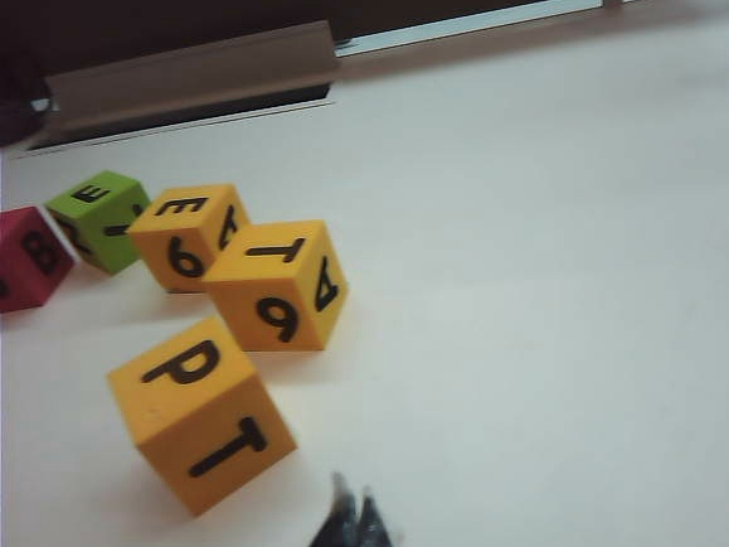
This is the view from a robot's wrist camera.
**Question:** In which lateral direction, left or right, does the yellow cube at (203, 419) sit relative to the gripper?
**Answer:** left

**Question:** What is the separation between the fingertips and the red block at (34, 261)?
**Answer:** 0.392 m

**Question:** Given the gripper's current pointing direction, how far ahead of the fingertips is the lime-green block at (96, 211)?
**Answer:** 0.290 m

**Question:** left/right distance from the fingertips to the lime-green block at (96, 211)
**Answer:** left by 0.208 m

**Question:** if the hand moves 0.05 m straight ahead, does it still fall short of the yellow cube at (203, 419)
**Answer:** yes

